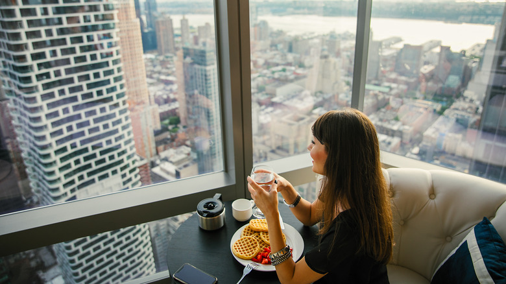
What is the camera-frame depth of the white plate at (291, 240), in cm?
138.7
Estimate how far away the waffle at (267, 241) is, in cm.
138.5
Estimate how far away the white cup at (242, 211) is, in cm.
156.7
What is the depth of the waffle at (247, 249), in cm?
133.6
